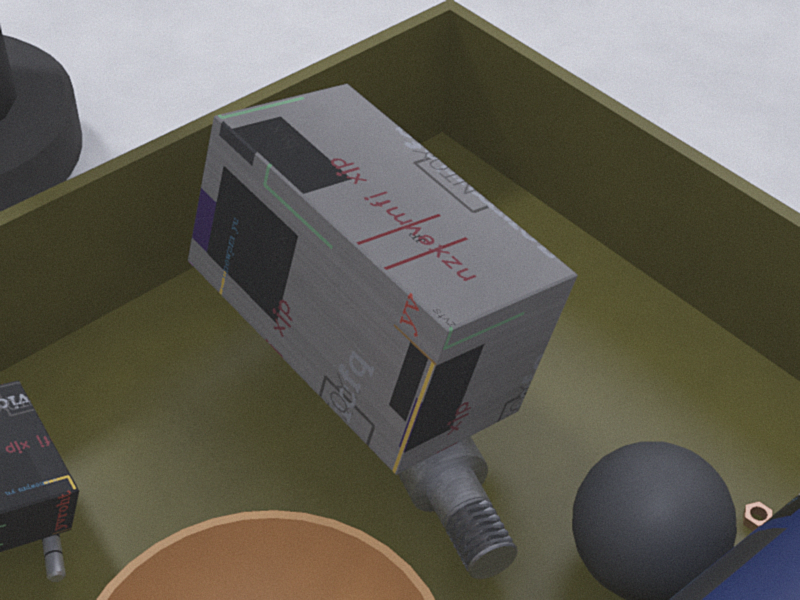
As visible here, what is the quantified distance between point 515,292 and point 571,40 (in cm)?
32.4

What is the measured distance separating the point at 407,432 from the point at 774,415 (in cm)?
17.3

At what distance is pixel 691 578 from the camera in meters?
0.42

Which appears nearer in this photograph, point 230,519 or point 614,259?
point 230,519

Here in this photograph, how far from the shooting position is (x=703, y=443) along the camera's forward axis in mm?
507

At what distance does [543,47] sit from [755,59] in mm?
117

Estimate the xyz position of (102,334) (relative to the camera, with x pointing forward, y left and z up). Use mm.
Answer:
(540, 127, -15)

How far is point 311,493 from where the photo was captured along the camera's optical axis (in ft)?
1.59

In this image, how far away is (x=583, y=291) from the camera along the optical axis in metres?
0.56

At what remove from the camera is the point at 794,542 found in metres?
0.37

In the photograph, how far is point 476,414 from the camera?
459mm

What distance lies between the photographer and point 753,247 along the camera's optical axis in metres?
0.52

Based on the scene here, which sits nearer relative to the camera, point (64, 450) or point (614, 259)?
point (64, 450)

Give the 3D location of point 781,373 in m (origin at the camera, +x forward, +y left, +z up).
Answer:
(0.534, -0.161, -0.031)

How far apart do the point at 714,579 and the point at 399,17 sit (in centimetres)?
43.9

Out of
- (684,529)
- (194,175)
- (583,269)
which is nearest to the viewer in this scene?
(684,529)

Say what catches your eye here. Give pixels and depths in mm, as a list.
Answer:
- ball [652, 520]: 418 mm
- nut [757, 510]: 481 mm

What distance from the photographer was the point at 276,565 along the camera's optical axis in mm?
435
